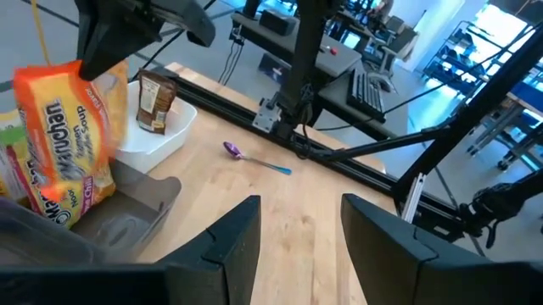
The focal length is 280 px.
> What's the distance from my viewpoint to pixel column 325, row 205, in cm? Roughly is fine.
Approximately 62 cm
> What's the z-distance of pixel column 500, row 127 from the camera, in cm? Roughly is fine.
Approximately 411 cm
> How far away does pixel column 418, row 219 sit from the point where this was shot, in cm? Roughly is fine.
Approximately 78 cm
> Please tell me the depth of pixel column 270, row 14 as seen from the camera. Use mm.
Approximately 1045 mm
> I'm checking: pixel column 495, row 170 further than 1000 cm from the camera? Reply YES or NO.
NO
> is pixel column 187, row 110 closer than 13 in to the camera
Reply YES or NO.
NO
